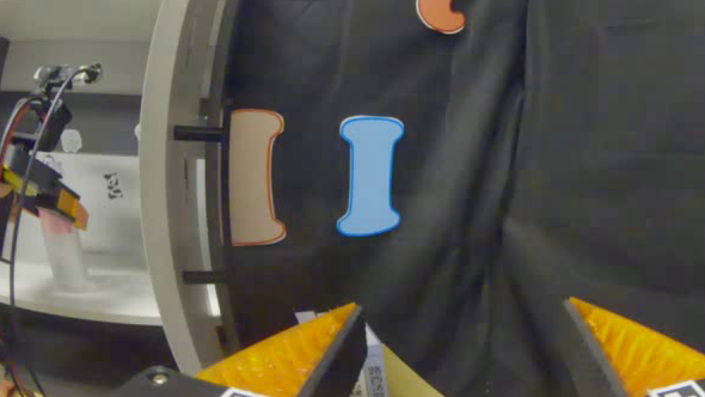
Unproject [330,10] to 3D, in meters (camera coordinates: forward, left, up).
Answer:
(0.743, 0.071, 0.461)

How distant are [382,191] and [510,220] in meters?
0.38

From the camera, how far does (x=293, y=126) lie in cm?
77.9

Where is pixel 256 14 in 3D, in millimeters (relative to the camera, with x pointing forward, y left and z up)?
(698, 227, 418)

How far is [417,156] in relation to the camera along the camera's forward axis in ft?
2.92

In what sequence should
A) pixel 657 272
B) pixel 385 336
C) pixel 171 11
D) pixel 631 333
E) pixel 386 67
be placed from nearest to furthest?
pixel 631 333, pixel 171 11, pixel 657 272, pixel 386 67, pixel 385 336

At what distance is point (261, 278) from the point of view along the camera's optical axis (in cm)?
82.4

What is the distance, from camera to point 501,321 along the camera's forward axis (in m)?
1.04

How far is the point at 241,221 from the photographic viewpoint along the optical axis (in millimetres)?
784

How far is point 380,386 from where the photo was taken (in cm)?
60.1

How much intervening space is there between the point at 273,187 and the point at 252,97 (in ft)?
0.70

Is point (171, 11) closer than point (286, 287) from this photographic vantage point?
Yes

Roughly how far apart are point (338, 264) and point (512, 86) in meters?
0.68

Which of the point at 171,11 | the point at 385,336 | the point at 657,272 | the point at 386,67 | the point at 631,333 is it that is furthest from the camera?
the point at 385,336

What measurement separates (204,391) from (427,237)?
884 mm

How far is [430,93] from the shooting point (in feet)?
2.81

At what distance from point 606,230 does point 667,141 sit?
0.26m

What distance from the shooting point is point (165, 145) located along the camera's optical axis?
18.9 cm

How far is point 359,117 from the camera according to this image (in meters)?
0.82

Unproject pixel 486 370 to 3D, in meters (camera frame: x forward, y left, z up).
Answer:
(1.122, -0.409, -0.683)

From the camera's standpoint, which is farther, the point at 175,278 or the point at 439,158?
the point at 439,158

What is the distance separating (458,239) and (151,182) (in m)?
0.89

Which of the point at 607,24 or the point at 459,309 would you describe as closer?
the point at 607,24
